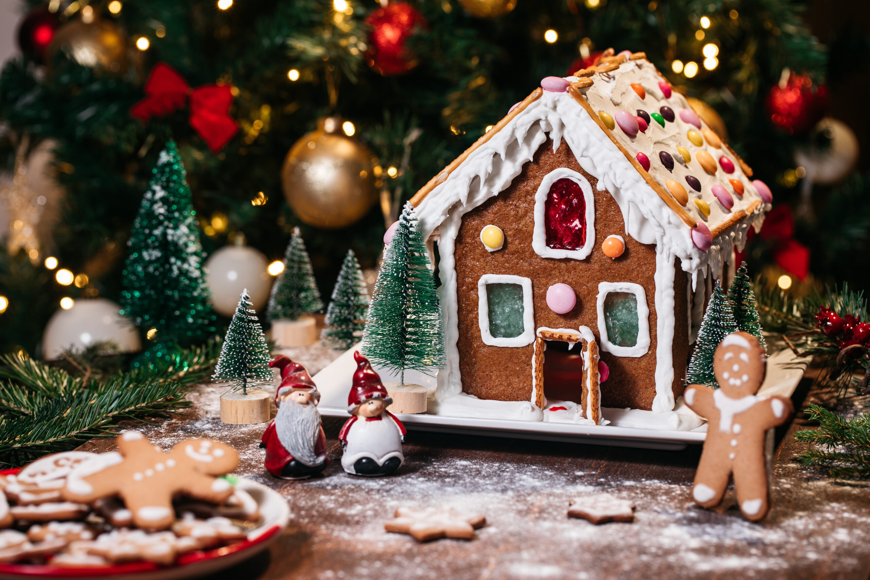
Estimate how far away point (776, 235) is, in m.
2.771
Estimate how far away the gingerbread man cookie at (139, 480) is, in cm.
115.4
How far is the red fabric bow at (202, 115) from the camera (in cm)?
246.1
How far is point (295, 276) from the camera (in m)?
2.412
